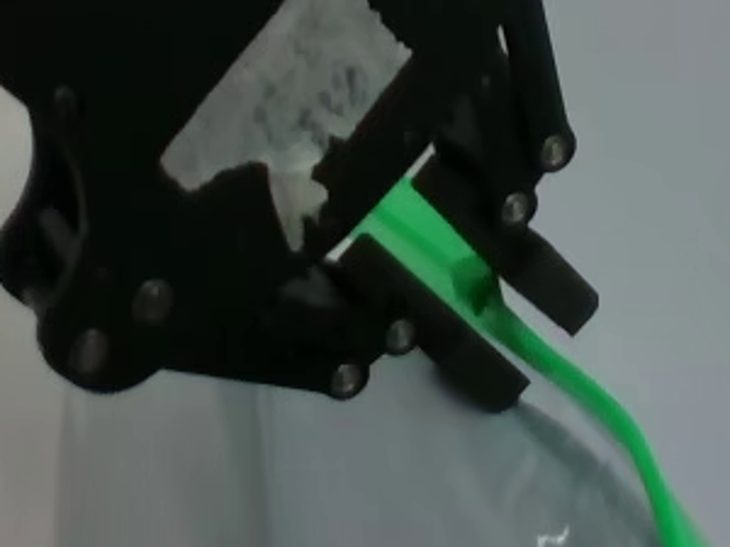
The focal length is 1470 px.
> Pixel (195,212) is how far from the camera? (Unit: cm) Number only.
16.5
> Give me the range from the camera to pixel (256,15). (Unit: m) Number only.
0.155
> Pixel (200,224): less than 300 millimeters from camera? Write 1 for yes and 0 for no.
1
